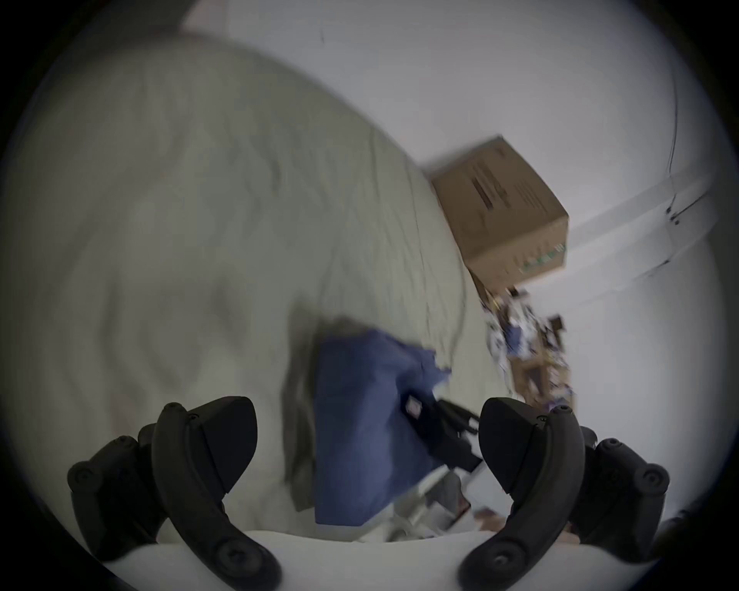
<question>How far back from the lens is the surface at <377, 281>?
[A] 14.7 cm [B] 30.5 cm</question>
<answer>B</answer>
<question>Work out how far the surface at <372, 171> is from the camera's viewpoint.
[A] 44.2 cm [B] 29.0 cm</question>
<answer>A</answer>
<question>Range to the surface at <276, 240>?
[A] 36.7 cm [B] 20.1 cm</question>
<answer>B</answer>
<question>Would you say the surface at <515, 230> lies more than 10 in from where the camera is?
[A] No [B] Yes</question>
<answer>B</answer>
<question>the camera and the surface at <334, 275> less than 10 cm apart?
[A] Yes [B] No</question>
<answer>B</answer>
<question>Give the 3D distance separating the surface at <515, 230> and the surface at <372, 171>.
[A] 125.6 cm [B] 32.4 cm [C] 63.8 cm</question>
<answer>C</answer>
